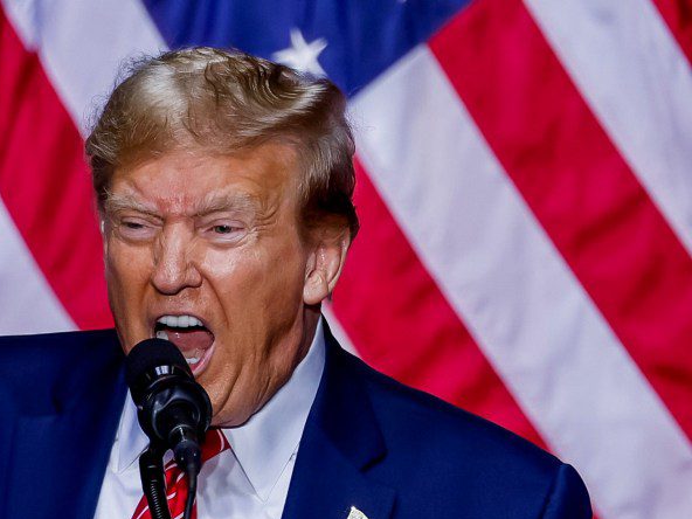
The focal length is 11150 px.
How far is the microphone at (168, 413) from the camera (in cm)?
697.3
